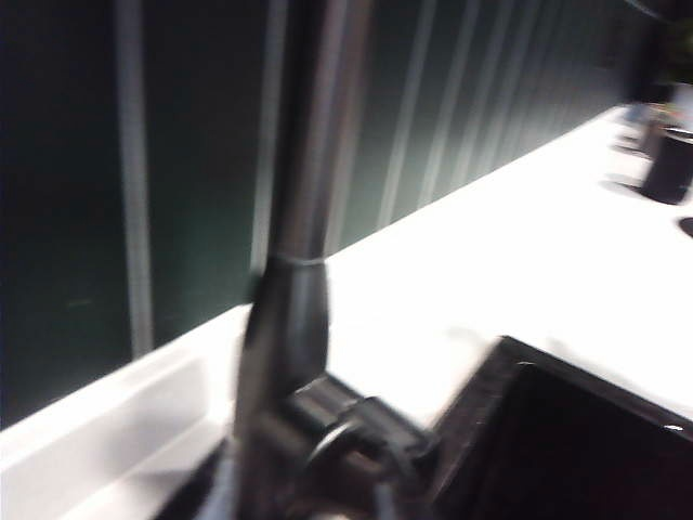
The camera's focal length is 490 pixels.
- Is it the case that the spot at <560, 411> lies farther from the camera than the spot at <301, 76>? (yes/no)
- Yes
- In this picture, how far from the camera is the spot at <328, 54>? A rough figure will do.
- 146 mm
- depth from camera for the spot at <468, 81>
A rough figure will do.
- 452 mm
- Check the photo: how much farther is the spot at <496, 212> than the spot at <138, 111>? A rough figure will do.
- 429 mm
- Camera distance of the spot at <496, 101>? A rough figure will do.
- 535 mm
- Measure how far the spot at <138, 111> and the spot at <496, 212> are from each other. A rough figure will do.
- 502 mm
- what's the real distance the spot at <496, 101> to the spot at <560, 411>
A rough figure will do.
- 329 mm
